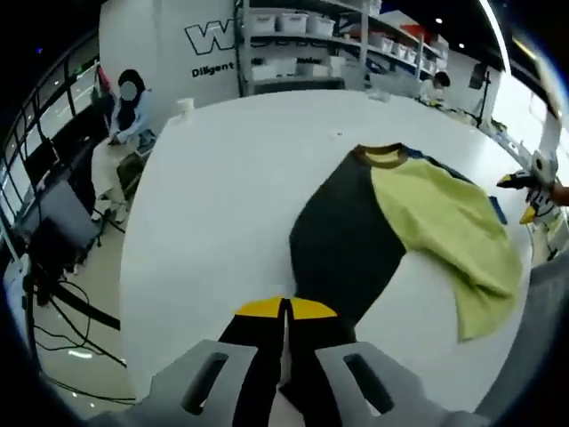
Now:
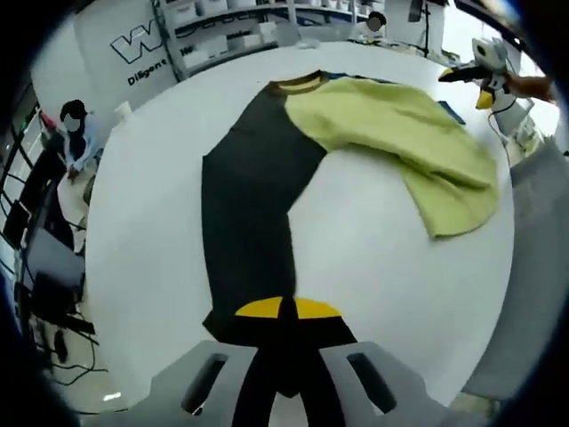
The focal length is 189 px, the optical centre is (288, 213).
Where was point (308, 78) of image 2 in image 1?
[389, 149]
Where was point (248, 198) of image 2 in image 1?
[337, 285]
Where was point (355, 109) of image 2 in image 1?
[428, 203]
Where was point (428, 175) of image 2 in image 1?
[471, 286]
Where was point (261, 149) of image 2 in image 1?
[351, 232]
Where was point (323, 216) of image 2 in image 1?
[394, 315]
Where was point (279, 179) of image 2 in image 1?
[366, 271]
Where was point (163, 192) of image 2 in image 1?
[237, 240]
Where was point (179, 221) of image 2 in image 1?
[259, 285]
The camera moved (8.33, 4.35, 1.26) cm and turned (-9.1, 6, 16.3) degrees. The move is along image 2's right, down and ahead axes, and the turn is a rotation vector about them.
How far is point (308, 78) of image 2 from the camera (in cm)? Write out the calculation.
Same point in image 1: (389, 149)
Lens distortion: too large to triangulate
Depth by eye: about 33.3 cm
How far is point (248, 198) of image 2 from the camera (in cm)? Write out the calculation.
Same point in image 1: (337, 285)
Lens distortion: too large to triangulate
Depth by eye: about 17.7 cm
